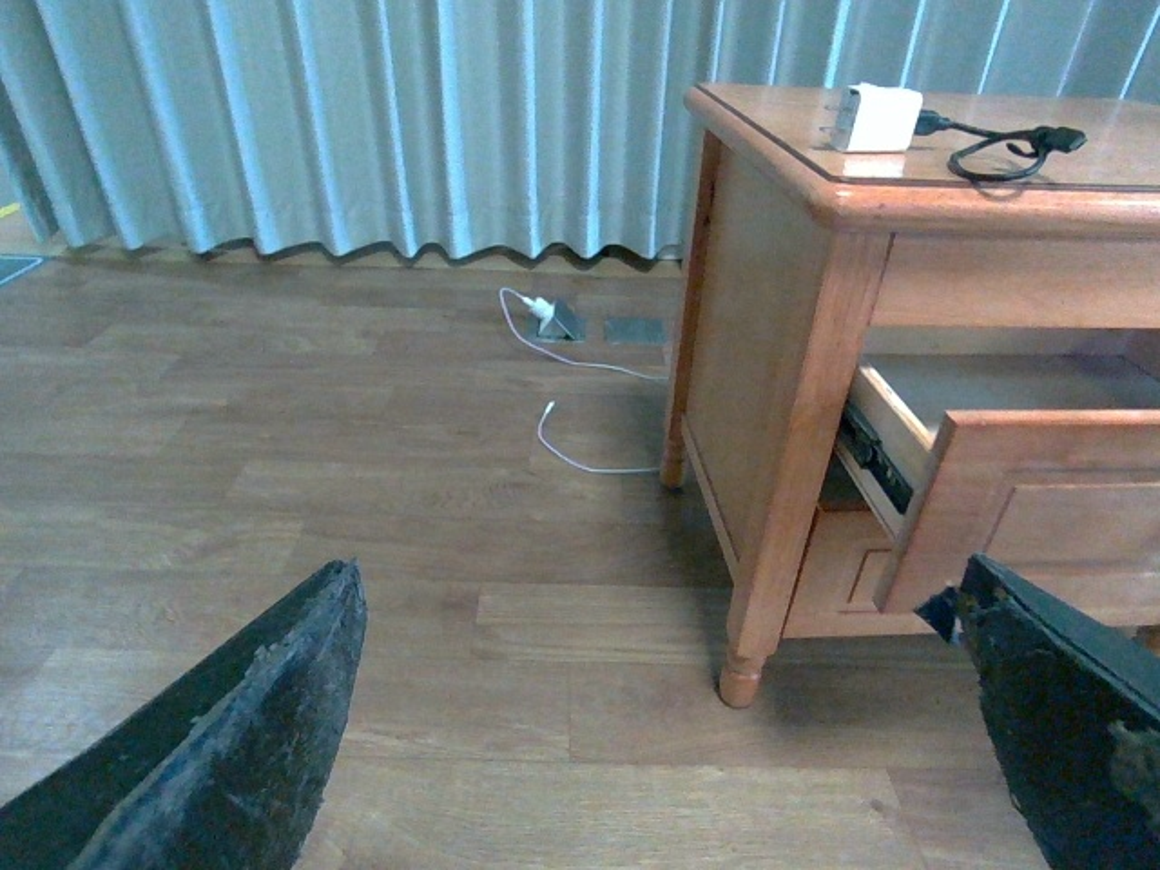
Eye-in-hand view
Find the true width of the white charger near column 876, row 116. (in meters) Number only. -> 0.051
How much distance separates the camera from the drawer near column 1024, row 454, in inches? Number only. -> 15.2
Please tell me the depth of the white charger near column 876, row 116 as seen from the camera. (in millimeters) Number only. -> 448
